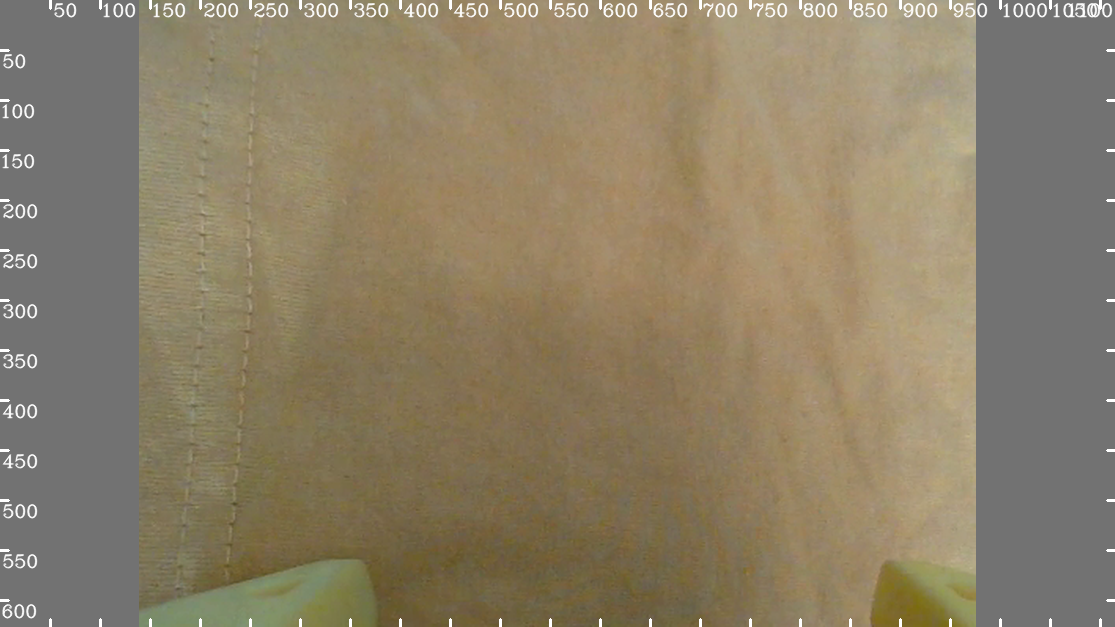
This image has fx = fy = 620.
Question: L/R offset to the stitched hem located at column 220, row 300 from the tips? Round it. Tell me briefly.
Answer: 6 cm left, more or less.

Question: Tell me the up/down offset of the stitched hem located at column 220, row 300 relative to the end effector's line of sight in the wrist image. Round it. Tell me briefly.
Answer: Estimate: 4 cm up.

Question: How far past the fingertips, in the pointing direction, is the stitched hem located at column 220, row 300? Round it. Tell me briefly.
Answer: The stitched hem located at column 220, row 300 is 2 cm ahead.

